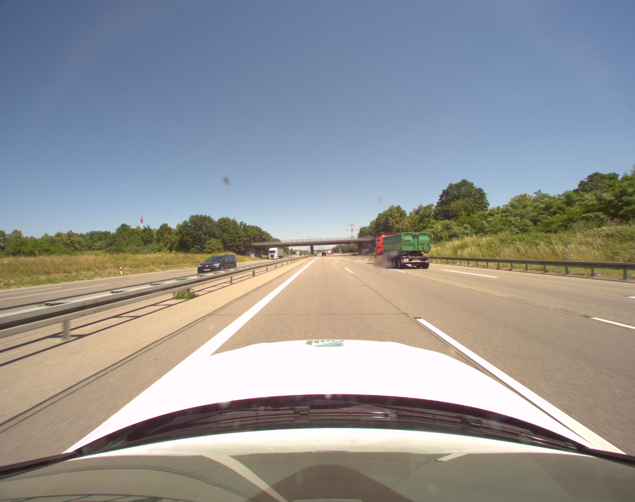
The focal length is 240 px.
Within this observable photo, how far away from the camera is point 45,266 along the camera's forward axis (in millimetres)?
23349

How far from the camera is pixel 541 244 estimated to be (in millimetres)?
19526

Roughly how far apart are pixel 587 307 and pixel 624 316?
2.97 feet

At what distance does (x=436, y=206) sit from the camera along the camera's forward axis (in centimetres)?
7294

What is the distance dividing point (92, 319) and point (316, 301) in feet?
18.6

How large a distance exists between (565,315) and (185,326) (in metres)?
8.45

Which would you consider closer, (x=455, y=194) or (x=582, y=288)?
(x=582, y=288)

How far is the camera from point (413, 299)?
747 centimetres

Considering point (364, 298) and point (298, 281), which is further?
point (298, 281)

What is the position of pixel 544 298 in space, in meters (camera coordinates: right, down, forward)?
(6.90, 1.48, 7.37)

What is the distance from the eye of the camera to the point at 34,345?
426 cm

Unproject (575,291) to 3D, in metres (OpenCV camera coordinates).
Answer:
(9.08, 1.48, 8.52)

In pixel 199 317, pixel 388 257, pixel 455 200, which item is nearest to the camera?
pixel 199 317

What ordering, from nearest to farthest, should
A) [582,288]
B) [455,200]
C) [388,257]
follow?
[582,288], [388,257], [455,200]

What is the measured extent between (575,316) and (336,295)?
5980 millimetres

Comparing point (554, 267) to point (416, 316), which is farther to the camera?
point (554, 267)

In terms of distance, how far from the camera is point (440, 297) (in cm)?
766

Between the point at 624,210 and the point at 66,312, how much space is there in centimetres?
3370

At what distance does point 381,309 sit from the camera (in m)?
6.23

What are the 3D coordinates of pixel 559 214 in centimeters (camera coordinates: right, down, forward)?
(2823, -412, 2821)

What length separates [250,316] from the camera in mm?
5798

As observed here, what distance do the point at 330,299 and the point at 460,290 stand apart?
16.9 feet

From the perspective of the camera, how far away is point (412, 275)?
14.8 meters
